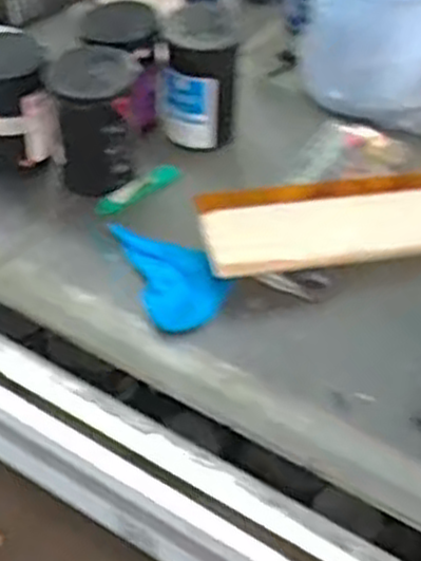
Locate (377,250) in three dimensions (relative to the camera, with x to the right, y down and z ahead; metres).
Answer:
(0.189, -0.034, 0.953)

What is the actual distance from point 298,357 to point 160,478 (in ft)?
0.69

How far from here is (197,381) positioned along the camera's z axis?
860 mm

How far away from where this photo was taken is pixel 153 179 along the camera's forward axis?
3.412 ft

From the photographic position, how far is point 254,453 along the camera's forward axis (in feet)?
2.70

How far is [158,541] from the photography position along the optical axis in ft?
2.46

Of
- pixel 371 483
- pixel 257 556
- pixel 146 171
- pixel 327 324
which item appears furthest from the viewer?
pixel 146 171

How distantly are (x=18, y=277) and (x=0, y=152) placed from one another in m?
0.20

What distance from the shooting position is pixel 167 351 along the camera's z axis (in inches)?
34.76

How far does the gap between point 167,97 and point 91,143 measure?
14.2 centimetres

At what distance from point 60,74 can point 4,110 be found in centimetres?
9.3

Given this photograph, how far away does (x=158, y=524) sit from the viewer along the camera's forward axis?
745 mm

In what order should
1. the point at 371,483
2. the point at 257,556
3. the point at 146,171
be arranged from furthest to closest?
the point at 146,171
the point at 371,483
the point at 257,556

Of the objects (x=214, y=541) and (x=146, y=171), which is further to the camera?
(x=146, y=171)

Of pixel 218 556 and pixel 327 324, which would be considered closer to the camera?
pixel 218 556

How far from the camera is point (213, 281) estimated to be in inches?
36.18

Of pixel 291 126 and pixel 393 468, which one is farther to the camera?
pixel 291 126

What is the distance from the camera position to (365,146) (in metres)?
1.06

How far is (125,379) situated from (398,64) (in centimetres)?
58.2

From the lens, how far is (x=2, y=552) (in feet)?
4.89

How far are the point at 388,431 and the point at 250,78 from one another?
546 millimetres

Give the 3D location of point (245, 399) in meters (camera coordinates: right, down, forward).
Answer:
(0.035, 0.121, 0.844)

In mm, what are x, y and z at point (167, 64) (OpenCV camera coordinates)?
(-56, -276, 1060)
